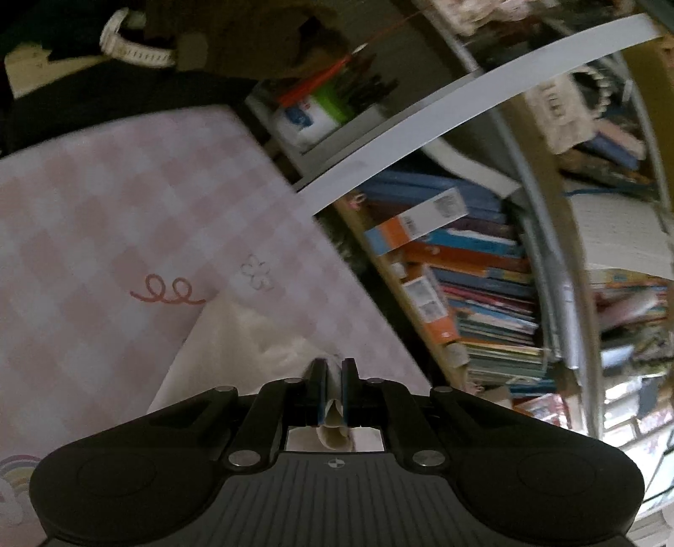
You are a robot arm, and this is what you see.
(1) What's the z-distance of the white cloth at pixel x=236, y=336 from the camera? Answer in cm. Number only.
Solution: 25.6
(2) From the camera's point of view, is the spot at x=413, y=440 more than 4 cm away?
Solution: yes
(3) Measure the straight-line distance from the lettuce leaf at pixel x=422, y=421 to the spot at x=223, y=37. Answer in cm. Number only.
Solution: not in view
